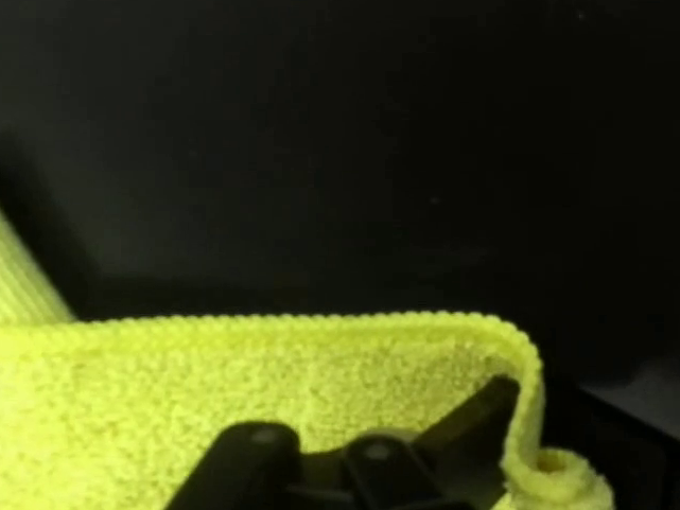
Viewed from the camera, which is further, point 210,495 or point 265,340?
point 265,340

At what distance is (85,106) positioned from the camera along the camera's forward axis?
150 mm

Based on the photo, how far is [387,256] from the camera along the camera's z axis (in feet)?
0.510

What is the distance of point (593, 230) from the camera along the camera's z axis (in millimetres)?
153

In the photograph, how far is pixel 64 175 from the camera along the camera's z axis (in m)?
0.154

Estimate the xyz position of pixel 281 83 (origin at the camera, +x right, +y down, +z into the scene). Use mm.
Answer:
(-11, -32, 148)

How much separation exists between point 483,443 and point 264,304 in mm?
53

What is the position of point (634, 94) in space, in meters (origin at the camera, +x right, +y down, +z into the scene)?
(0.056, -0.030, 0.146)

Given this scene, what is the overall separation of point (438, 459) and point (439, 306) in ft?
0.140

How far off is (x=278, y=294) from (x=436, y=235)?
34 mm

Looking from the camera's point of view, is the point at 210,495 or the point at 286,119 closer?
the point at 210,495

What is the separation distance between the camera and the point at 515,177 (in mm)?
151

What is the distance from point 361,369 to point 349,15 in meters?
0.068

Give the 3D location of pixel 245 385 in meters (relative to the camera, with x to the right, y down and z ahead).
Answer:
(-0.019, 0.027, 0.157)

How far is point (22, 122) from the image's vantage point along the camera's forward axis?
0.497ft

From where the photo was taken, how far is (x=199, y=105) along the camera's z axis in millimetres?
150

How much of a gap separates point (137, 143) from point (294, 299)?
4.2 cm

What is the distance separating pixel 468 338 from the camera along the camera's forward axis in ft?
0.502

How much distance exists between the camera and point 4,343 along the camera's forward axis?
159 mm

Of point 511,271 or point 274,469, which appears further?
point 511,271

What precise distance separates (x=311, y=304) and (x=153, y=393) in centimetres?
3.7
